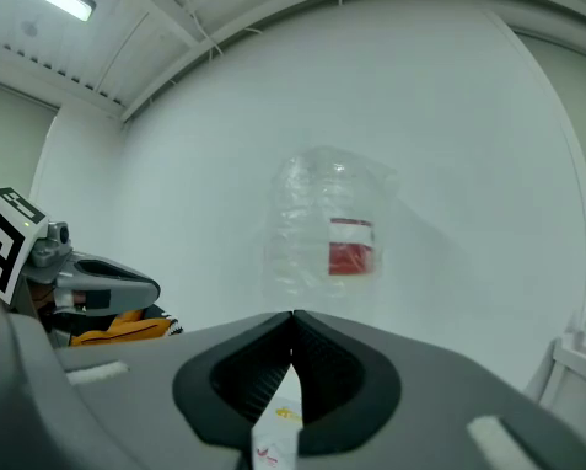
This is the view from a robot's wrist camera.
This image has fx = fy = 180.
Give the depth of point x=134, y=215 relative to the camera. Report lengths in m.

Estimated at 1.350 metres.

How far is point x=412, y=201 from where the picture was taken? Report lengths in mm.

About 530 millimetres from the camera.

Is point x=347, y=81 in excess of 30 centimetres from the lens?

Yes

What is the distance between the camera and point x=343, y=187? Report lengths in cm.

Maybe 35.7 centimetres.

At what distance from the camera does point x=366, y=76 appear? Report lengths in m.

About 0.618 metres from the camera.

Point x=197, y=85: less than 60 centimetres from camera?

No

